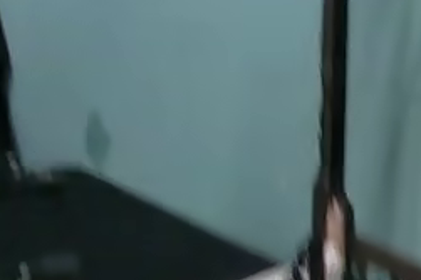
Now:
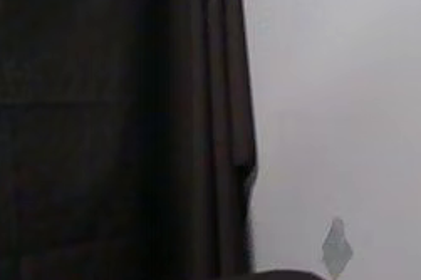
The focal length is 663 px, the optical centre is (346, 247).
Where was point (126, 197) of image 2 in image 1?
out of view
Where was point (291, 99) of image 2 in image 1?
out of view
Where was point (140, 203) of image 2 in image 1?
out of view
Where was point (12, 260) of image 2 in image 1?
out of view
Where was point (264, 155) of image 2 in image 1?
[16, 52]
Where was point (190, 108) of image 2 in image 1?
out of view
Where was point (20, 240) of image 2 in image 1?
out of view
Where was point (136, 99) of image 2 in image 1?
out of view
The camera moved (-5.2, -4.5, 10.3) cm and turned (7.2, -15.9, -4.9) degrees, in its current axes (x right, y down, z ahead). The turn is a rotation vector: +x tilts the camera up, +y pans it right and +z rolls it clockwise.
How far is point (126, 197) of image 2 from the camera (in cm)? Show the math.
Same point in image 1: out of view, so can't triangulate
Estimated depth ≈ 89.1 cm
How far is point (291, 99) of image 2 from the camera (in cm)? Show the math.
Same point in image 1: out of view, so can't triangulate
Estimated depth ≈ 80.1 cm
